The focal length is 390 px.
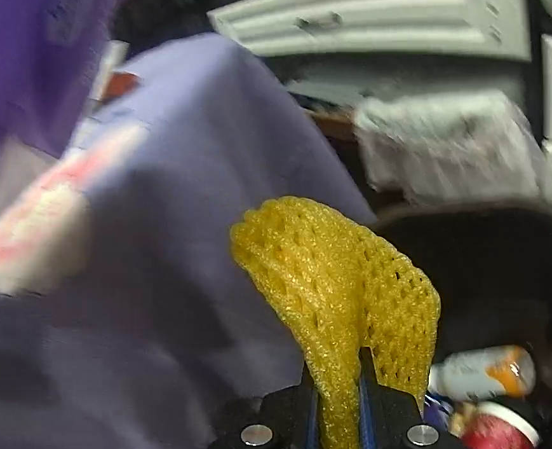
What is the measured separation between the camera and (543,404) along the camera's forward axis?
1.041 ft

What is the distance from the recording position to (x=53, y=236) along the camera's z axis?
0.571 feet

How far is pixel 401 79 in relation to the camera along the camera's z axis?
77.6 centimetres

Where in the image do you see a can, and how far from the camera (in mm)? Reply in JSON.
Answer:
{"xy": [483, 369], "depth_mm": 371}

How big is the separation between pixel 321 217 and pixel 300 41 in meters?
0.740

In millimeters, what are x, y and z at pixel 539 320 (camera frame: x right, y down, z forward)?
(270, 96, 327)

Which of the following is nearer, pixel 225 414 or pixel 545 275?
pixel 225 414

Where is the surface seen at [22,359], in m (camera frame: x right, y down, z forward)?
(-0.127, 0.060, 0.154)

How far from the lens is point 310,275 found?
0.120 m

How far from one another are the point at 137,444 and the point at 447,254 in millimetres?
304

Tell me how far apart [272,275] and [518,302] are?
13.14 inches

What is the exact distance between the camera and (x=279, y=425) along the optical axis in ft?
0.267

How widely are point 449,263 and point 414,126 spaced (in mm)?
373

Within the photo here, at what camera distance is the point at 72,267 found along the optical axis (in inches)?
6.93

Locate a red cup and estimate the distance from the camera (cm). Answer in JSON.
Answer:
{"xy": [495, 433], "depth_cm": 29.9}

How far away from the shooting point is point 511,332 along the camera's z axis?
0.368 meters

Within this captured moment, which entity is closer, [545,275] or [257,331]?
[257,331]

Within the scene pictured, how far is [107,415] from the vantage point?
7.18 inches

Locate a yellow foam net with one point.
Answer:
(336,283)

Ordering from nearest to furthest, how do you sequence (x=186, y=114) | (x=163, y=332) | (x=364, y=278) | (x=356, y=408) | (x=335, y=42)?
(x=356, y=408)
(x=364, y=278)
(x=163, y=332)
(x=186, y=114)
(x=335, y=42)

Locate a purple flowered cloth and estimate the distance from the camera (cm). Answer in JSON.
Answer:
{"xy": [114, 296], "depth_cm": 19.2}
